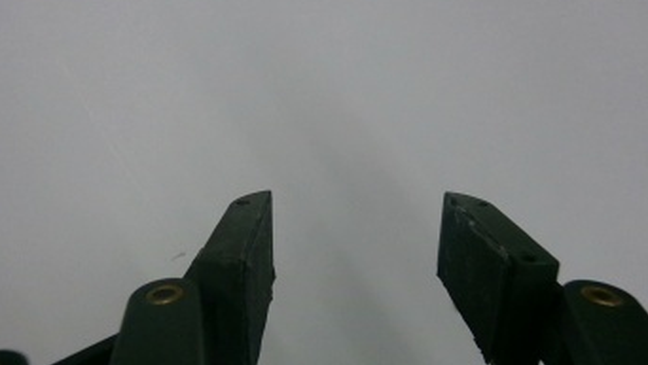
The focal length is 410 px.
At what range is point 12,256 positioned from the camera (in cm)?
17.1

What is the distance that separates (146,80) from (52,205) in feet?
0.243

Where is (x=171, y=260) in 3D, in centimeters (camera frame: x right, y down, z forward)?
(-6.8, 3.5, 18.1)

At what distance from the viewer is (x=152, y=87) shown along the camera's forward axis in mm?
206

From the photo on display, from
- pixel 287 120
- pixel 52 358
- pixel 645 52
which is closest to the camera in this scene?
pixel 52 358

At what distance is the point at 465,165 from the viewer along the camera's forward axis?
0.222 metres

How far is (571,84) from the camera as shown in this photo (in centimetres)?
25.3

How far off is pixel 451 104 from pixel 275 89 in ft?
0.323

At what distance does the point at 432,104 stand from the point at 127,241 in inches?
6.71

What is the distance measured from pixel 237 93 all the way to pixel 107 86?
0.207 ft

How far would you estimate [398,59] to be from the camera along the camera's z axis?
0.237 m

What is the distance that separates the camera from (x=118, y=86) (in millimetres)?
204

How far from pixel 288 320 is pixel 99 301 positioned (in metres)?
0.081

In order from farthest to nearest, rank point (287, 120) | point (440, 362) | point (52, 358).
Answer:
1. point (287, 120)
2. point (440, 362)
3. point (52, 358)

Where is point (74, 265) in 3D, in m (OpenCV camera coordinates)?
(-0.107, 0.036, 0.174)

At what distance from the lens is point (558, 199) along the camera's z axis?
0.737 ft

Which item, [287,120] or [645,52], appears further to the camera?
[645,52]

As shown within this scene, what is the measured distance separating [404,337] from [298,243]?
0.215 feet

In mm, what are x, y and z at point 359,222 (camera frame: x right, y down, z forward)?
(17, 20, 201)

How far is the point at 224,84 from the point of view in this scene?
214 millimetres

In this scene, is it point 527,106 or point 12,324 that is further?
point 527,106

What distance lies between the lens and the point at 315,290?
0.614 feet
